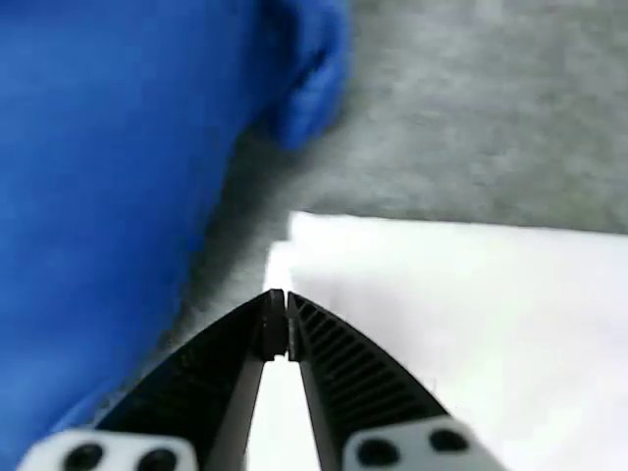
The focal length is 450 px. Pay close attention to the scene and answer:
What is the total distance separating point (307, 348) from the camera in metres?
0.10

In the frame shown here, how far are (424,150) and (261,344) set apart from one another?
0.07 meters

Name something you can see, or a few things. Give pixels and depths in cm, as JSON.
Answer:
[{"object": "blue shirt", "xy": [108, 177], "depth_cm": 7.3}]

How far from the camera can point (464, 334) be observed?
14.3cm

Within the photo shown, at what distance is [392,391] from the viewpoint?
0.287ft

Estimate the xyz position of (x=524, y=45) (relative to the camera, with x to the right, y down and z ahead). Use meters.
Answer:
(0.059, -0.049, 0.119)

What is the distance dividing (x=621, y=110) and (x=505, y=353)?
8.0 cm

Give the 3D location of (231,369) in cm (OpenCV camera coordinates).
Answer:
(-1.5, 3.0, 9.4)

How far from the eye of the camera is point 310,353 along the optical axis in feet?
0.33

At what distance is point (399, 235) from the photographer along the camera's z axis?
134 mm

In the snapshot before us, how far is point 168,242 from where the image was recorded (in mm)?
91

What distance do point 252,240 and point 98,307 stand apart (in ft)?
0.16

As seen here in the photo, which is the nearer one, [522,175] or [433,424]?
[433,424]

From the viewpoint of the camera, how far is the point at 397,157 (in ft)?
0.41

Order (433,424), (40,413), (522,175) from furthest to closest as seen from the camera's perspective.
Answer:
(522,175), (40,413), (433,424)

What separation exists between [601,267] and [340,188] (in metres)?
0.09

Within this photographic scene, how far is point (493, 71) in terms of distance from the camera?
0.12m

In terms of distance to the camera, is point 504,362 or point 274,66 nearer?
point 274,66
